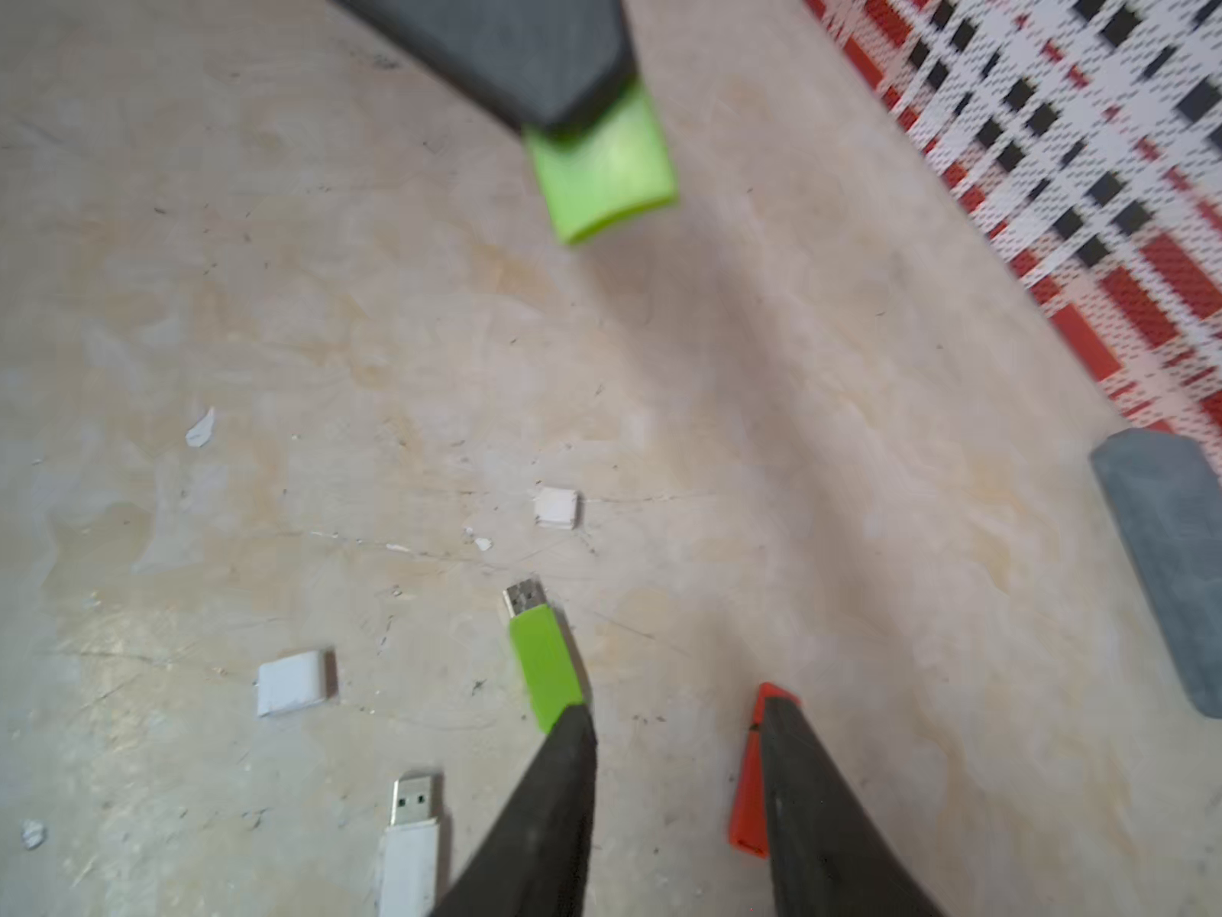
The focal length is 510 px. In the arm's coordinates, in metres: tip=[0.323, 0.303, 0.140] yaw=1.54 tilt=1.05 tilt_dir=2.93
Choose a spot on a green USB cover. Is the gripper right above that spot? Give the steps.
Green USB cover: pixel (609, 174)
Spot straight below the gripper: (575, 768)
Error right in the picture ~ -0.030 m, ignoring height (the point only appears right of the landing spot because of the viewpoint)
Error up in the picture ~ 0.059 m
Picture right, in the arm's axes = (cos(yaw), sin(yaw)) = (cos(1.54), sin(1.54)) = (0.031, 1.000)
Picture up, in the arm's axes = (-sin(yaw), cos(yaw)) = (-1.000, 0.031)
Move = error right * picture right + error up * picture up = -0.030 * (0.031, 1.000) + 0.059 * (-1.000, 0.031) = (-0.060, -0.028) m
New position = tip + move = (0.323, 0.303) + (-0.060, -0.028) = (0.263, 0.275) m
Length of the move = sqrt((-0.060)**2 + (-0.028)**2) = 0.066 m
Lined up (within 0.02 m)? 0.066 >= 0.02, so no
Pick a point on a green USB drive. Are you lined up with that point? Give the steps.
Green USB drive: pixel (544, 663)
Spot straight below the gripper: (575, 768)
Error right in the picture ~ -0.017 m
Error up in the picture ~ 0.032 m
Picture right, in the arm's axes = (cos(yaw), sin(yaw)) = (cos(1.54), sin(1.54)) = (0.031, 1.000)
Picture up, in the arm's axes = (-sin(yaw), cos(yaw)) = (-1.000, 0.031)
Move = error right * picture right + error up * picture up = -0.017 * (0.031, 1.000) + 0.032 * (-1.000, 0.031) = (-0.033, -0.016) m
New position = tip + move = (0.323, 0.303) + (-0.033, -0.016) = (0.290, 0.287) m
Length of the move = sqrt((-0.033)**2 + (-0.016)**2) = 0.037 m
Lined up (within 0.02 m)? 0.037 >= 0.02, so no
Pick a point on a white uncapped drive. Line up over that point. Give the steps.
White uncapped drive: pixel (410, 849)
Spot straight below the gripper: (575, 768)
Error right in the picture ~ -0.052 m
Error up in the picture ~ -0.023 m
Picture right, in the arm's axes = (cos(yaw), sin(yaw)) = (cos(1.54), sin(1.54)) = (0.031, 1.000)
Picture up, in the arm's axes = (-sin(yaw), cos(yaw)) = (-1.000, 0.031)
Move = error right * picture right + error up * picture up = -0.052 * (0.031, 1.000) + (-0.023) * (-1.000, 0.031) = (0.021, -0.053) m
New position = tip + move = (0.323, 0.303) + (0.021, -0.053) = (0.344, 0.250) m
Length of the move = sqrt(0.021**2 + (-0.053)**2) = 0.057 m
Lined up already (within 0.02 m)? 0.057 >= 0.02, so no
